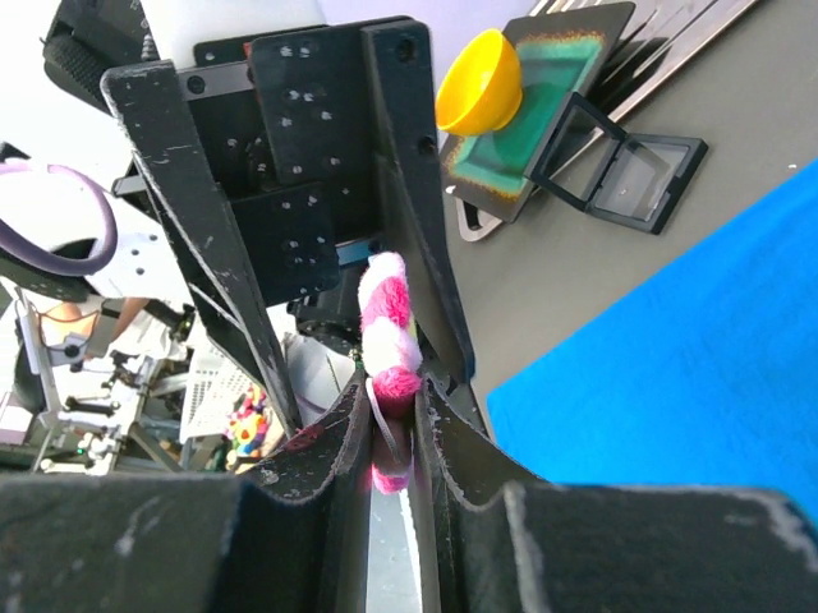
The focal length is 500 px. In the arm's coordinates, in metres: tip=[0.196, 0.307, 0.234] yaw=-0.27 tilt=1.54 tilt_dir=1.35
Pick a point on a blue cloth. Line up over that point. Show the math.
Blue cloth: pixel (688, 386)
Where the gripper would land: (745, 500)
Offset right in the picture ≈ -0.006 m
Offset up in the picture ≈ 0.068 m
Picture right, in the arm's axes = (cos(yaw), sin(yaw)) = (cos(-0.27), sin(-0.27)) = (0.964, -0.267)
Picture up, in the arm's axes = (-sin(yaw), cos(yaw)) = (0.267, 0.964)
Move = offset right × picture right + offset up × picture up = -0.006 × (0.964, -0.267) + 0.068 × (0.267, 0.964) = (0.012, 0.067) m
Target = tip + move = (0.196, 0.307) + (0.012, 0.067) = (0.208, 0.374) m
Distance to move = √(0.012² + 0.067²) = 0.068 m
Lined up before moving (within 0.02 m)? 0.068 ≥ 0.02, so no
